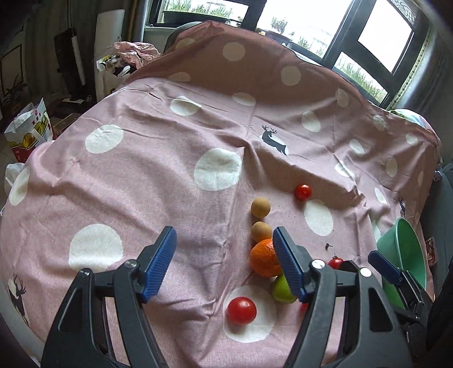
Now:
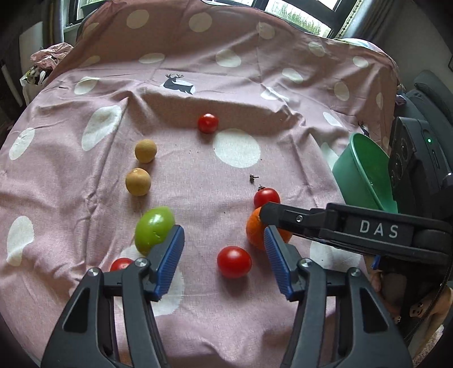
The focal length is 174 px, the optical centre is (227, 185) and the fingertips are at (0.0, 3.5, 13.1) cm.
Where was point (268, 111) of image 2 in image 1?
[343, 190]
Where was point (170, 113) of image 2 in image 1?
[276, 174]
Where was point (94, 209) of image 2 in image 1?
[225, 254]
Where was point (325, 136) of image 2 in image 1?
[375, 214]
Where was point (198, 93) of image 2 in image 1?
[291, 156]
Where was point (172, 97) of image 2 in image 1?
[281, 161]
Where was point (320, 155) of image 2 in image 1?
[372, 234]
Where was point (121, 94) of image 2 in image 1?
[233, 138]
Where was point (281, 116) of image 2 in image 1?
[351, 195]
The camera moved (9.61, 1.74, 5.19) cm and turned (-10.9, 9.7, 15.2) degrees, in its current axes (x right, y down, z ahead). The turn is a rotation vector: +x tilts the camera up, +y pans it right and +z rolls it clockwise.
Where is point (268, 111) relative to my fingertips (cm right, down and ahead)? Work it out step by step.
In image 1: (343, 190)
Lens distortion: too large to triangulate
Estimated depth: about 24.7 cm
Right of the camera: about 6.4 cm
Down from the camera: about -11.4 cm
Offset = (right, down, depth) - fingertips = (6.4, -11.4, 24.7) - (0.0, 3.5, 13.1) = (6.4, -14.9, 11.6) cm
Between the fingers? no
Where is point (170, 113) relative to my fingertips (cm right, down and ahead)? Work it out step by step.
In image 1: (276, 174)
Lens distortion: too large to triangulate
Estimated depth: about 21.2 cm
Right of the camera: about -7.6 cm
Down from the camera: about -9.7 cm
Offset = (right, down, depth) - fingertips = (-7.6, -9.7, 21.2) - (0.0, 3.5, 13.1) = (-7.6, -13.2, 8.1) cm
Between the fingers? no
